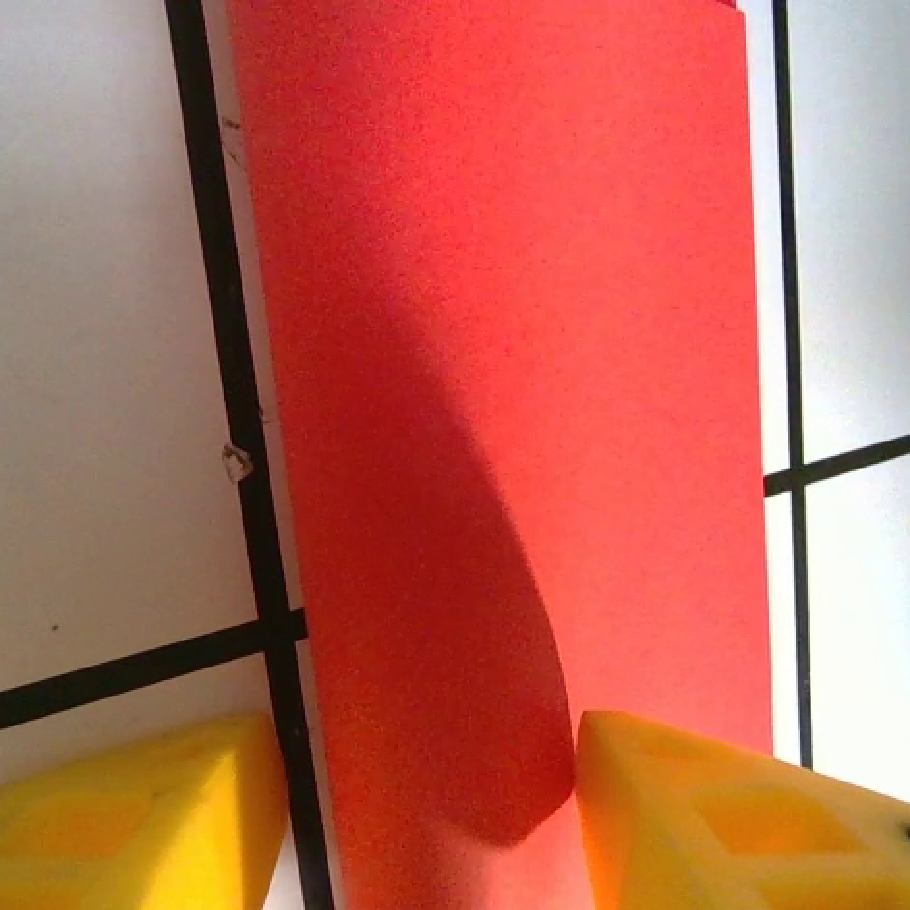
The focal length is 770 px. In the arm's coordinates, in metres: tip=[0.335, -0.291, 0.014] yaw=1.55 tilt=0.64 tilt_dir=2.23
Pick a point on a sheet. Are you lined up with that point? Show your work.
Sheet: pixel (507, 348)
Where the gripper would land if lowered straight down: (417, 746)
Offset right in the image ≈ 0.014 m
Offset up in the image ≈ 0.049 m
Image right, in the arm's axes = (cos(yaw), sin(yaw)) = (cos(1.55), sin(1.55)) = (0.021, 1.000)
Image up, in the arm's axes = (-sin(yaw), cos(yaw)) = (-1.000, 0.021)
Move = offset right * image right + offset up * image up = 0.014 * (0.021, 1.000) + 0.049 * (-1.000, 0.021) = (-0.049, 0.015) m
Goal = tip + move = (0.335, -0.291) + (-0.049, 0.015) = (0.286, -0.276) m
Length of the move = sqrt((-0.049)^2 + 0.015^2) = 0.051 m
Lined up (within 0.02 m)? 0.051 >= 0.02, so no
